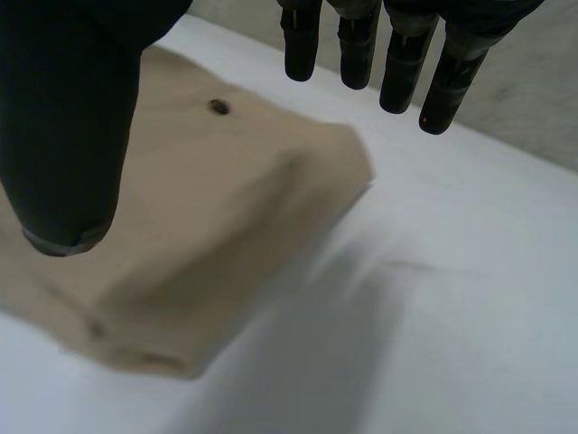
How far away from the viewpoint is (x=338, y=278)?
0.227 metres

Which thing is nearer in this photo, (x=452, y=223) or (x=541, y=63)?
(x=452, y=223)

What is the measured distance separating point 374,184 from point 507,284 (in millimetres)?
139

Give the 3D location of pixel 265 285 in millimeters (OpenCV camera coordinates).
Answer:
(-11, 41, 206)

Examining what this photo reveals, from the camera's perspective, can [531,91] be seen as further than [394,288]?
Yes

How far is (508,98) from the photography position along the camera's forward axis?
0.601 metres

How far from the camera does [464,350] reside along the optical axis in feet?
0.660

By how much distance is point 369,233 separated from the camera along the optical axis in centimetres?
27.5

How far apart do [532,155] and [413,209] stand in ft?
1.426

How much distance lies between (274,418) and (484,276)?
19.6cm

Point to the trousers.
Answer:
(200,227)

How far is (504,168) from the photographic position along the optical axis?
50.2 cm

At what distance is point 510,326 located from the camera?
8.92 inches

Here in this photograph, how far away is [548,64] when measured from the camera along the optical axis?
0.557 meters

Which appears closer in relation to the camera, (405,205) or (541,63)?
(405,205)

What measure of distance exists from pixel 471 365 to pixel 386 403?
6.2 cm

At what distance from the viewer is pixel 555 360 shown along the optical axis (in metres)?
0.213

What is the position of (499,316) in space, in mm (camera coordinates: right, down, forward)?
(141, 67, 233)
